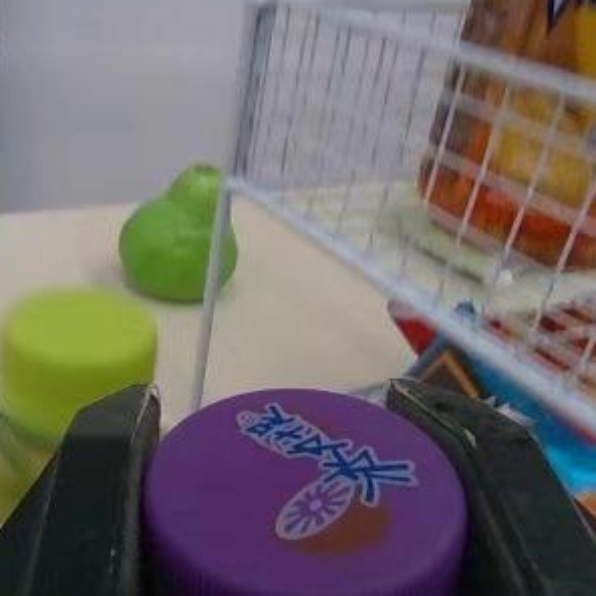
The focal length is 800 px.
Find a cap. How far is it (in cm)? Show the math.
Position in the image: (305, 512)
Edge pixels: (150, 566), (458, 566)
Apparent size = 458 - 150 = 308 px
Actual size ~ 2.7 cm
Distance = focal length * actual size / apparent size = 800 * 2.7 / 308 = 7.0 cm
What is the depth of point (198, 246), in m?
0.497
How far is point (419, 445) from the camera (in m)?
0.079
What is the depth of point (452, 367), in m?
0.254
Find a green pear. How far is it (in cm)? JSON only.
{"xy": [166, 238], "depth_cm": 49.7}
